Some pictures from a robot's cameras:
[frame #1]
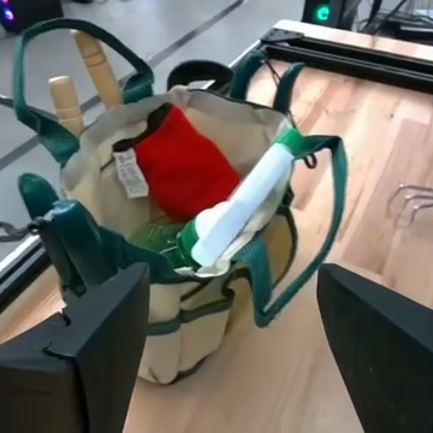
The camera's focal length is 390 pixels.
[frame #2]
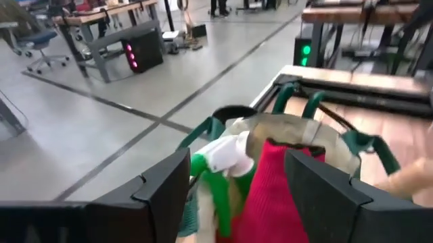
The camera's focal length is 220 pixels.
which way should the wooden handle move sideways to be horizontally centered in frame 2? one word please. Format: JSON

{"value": "left"}

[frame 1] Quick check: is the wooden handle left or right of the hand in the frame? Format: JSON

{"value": "left"}

